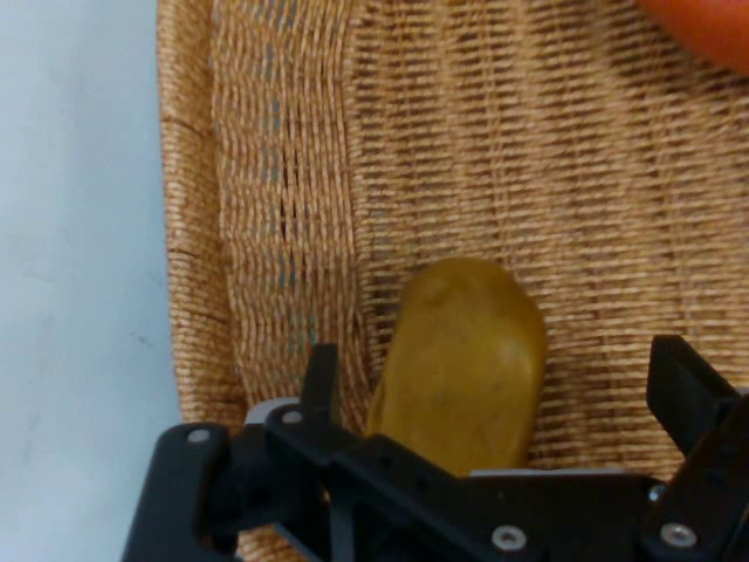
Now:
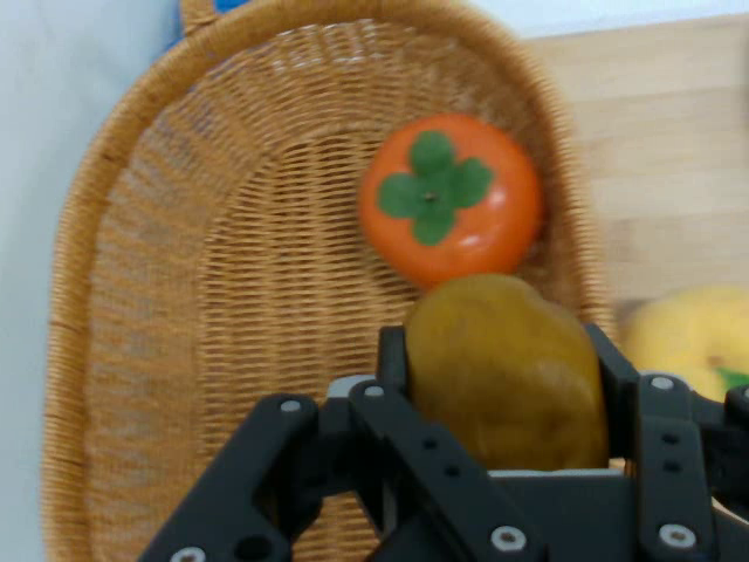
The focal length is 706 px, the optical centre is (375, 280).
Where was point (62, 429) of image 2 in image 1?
[195, 271]
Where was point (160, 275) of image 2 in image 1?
[295, 71]
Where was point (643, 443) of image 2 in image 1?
on the gripper
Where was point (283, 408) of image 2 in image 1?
on the gripper
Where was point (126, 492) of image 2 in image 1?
[280, 360]
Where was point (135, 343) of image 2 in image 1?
[272, 162]
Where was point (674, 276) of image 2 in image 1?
out of view
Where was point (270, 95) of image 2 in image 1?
out of view
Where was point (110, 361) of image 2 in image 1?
[244, 183]
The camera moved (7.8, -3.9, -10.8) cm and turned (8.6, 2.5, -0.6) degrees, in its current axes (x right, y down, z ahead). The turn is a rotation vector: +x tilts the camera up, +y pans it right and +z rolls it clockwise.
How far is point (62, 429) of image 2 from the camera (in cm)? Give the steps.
In image 1: (195, 271)
Lens distortion: small
Without the rotation = (195, 271) rotated by (-8.6, -2.5, 0.6) degrees = (159, 376)
Parallax in x = 159 - 62 = 97 px
Pixels from centre = 159 - 375 = -216 px
Depth = (focal length * move right - pixels from centre * move ahead) / parallax = (706 * 7.8 - (-216) * (-10.8)) / 97 = (5506.8 - 2332.8) / 97 = 3174 / 97 = 32.7 cm
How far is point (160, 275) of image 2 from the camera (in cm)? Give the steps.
In image 1: (295, 71)
Lens distortion: small
Without the rotation = (295, 71) rotated by (-8.6, -2.5, 0.6) degrees = (268, 180)
Parallax in x = 268 - 160 = 108 px
Pixels from centre = 268 - 375 = -107 px
Depth = (focal length * move right - pixels from centre * move ahead) / parallax = (706 * 7.8 - (-107) * (-10.8)) / 108 = (5506.8 - 1155.6) / 108 = 4351.2 / 108 = 40.3 cm
